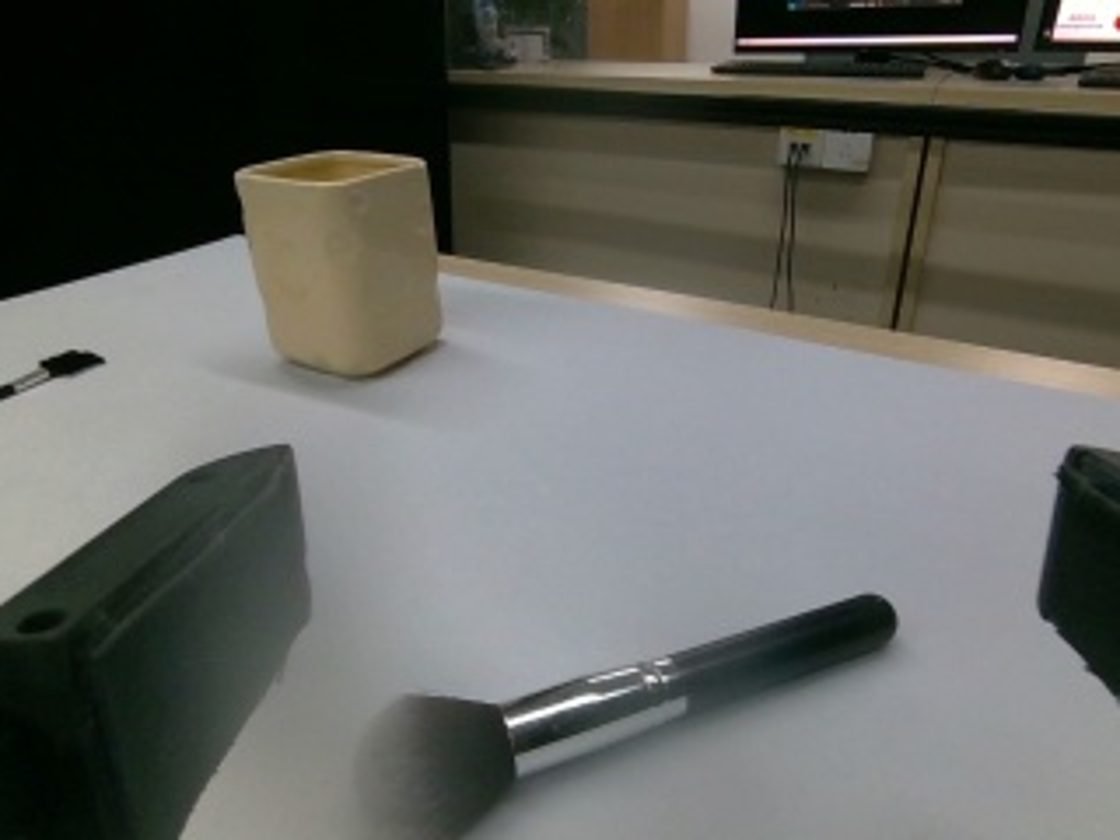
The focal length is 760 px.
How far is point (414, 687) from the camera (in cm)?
23.1
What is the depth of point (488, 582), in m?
0.274
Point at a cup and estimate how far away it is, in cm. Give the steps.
Pixel: (341, 218)
Edge pixels: (258, 280), (436, 245)
Size in the image = √((436 - 258)² + (280 - 245)²) = 181 px
Physical size ≈ 9.8 cm
Distance = focal length × physical size / size in the image = 760 × 9.8 / 181 = 41.1 cm
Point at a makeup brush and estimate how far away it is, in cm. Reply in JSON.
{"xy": [449, 750], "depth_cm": 18.8}
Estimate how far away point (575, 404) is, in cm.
39.8
